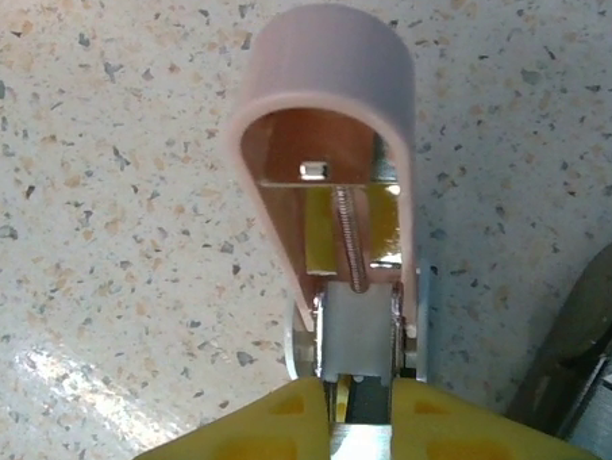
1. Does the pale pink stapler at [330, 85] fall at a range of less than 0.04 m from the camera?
No
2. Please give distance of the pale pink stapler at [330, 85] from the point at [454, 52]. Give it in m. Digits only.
0.079
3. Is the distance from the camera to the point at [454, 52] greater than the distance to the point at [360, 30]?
Yes
